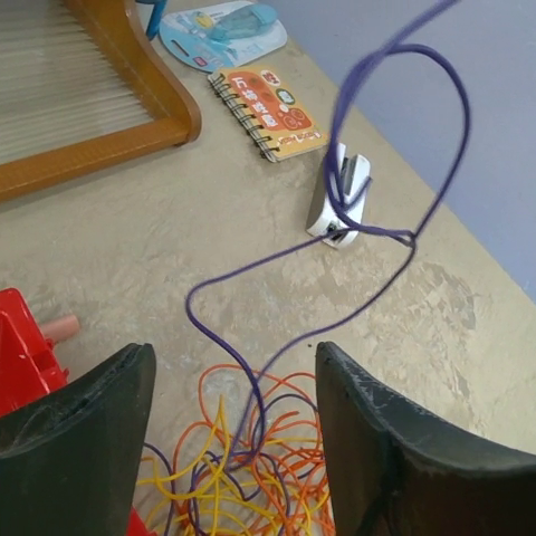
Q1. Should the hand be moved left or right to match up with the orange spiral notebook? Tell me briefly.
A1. Right, that's it.

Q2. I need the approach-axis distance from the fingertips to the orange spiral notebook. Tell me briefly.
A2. 13.1 inches ahead.

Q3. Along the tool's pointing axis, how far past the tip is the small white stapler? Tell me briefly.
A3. Estimated 8.3 inches.

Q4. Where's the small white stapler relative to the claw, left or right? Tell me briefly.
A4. Should be right.

